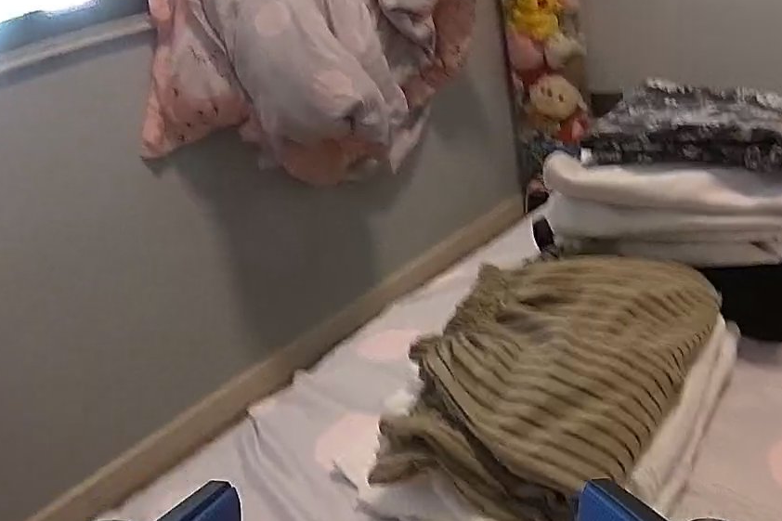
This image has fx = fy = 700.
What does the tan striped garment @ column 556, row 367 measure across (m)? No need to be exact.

Just about 0.19 metres.

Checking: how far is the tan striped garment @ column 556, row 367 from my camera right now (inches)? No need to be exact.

Close to 18 inches.

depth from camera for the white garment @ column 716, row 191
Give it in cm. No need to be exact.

Estimated at 57 centimetres.

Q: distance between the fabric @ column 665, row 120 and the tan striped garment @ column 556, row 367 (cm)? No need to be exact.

Straight line: 34 centimetres.

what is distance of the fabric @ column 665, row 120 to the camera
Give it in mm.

It's 645 millimetres away.

